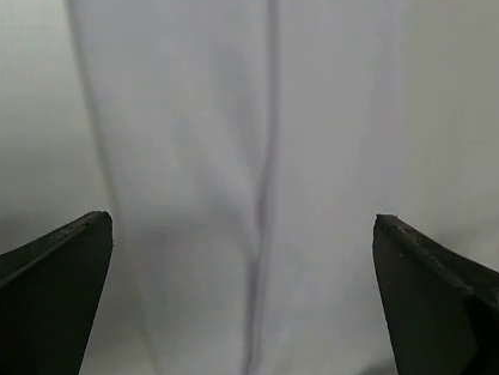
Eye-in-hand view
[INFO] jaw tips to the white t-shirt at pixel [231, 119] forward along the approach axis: 10.6 centimetres
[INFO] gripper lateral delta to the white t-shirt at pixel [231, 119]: left by 0.9 centimetres
